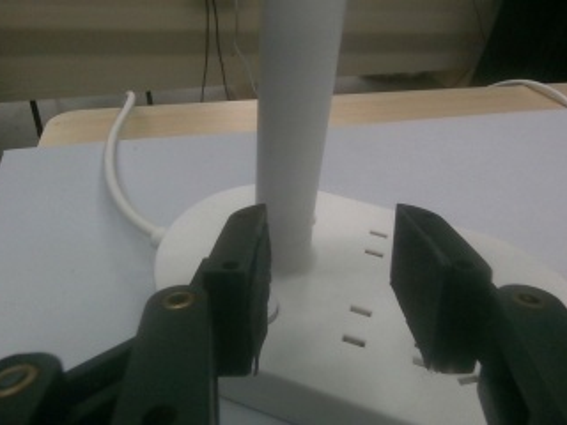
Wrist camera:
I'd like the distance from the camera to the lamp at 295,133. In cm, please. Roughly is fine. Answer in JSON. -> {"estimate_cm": 12}
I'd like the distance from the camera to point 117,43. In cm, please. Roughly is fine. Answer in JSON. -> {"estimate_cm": 117}
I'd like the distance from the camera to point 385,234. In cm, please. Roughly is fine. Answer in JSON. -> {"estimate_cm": 17}
